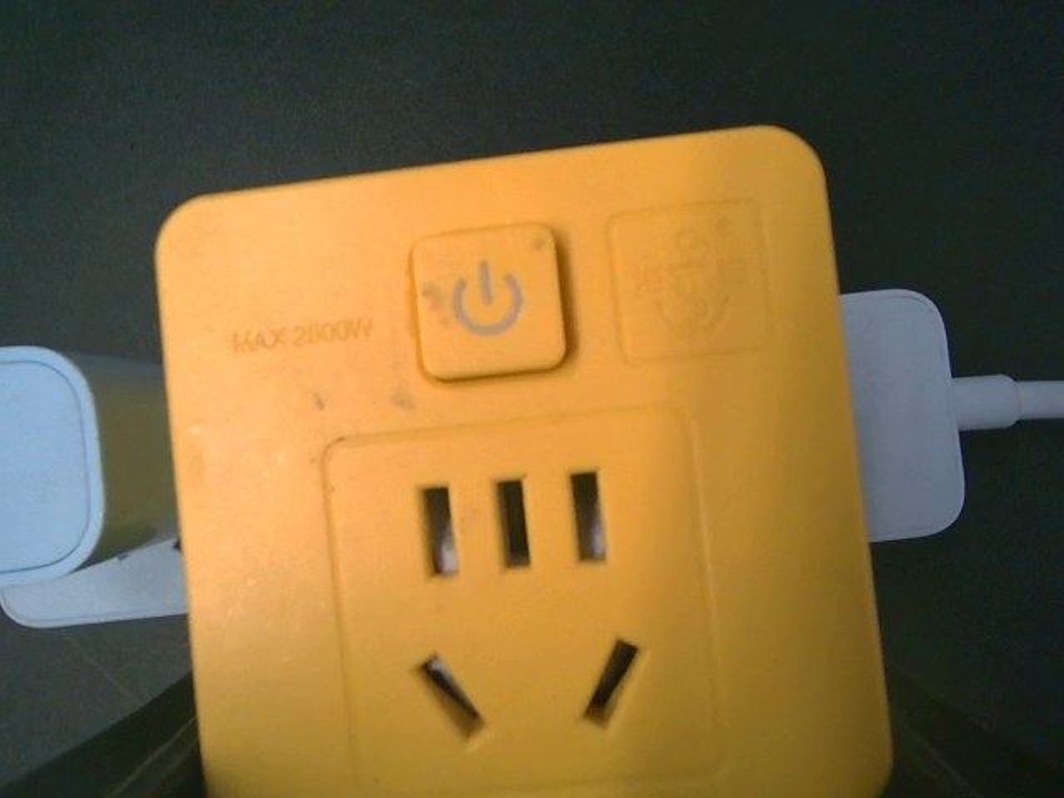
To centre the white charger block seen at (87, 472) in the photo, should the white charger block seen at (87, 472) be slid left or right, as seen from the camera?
Right.
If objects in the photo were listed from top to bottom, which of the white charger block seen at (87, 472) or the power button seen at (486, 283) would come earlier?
The power button.
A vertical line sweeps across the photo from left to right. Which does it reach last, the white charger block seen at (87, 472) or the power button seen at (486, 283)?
The power button.
